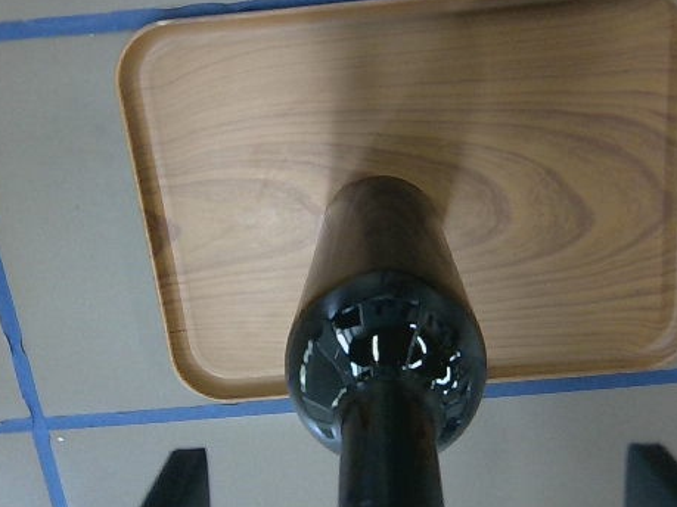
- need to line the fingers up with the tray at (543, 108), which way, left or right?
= right
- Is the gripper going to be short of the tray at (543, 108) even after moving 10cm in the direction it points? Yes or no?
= Yes
